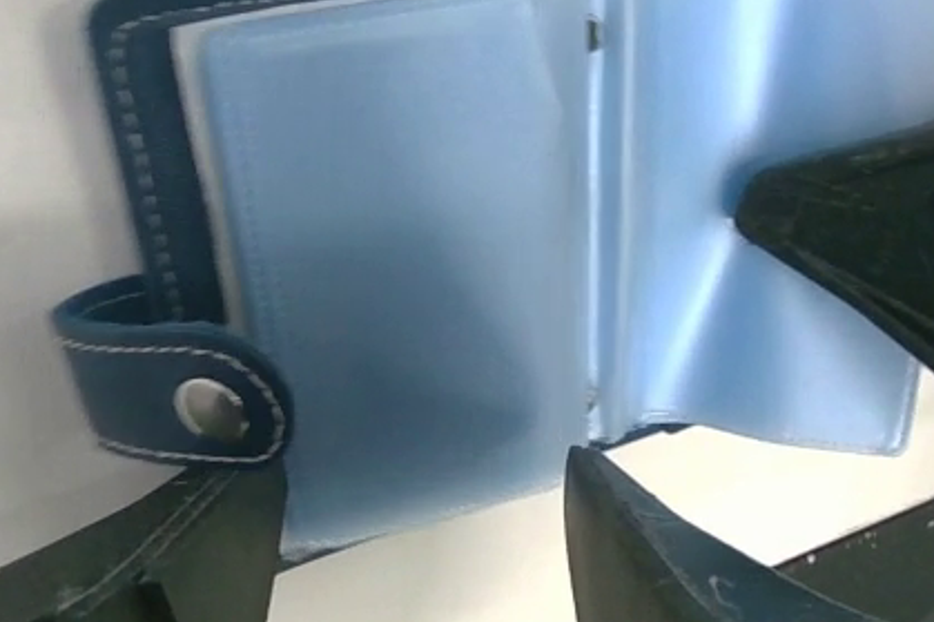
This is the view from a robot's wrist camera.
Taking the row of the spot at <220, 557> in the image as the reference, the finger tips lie above it.
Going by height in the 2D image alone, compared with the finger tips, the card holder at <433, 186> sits higher.
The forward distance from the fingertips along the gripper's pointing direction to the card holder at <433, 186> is 26 millimeters.
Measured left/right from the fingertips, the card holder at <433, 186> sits 2 millimeters to the right.
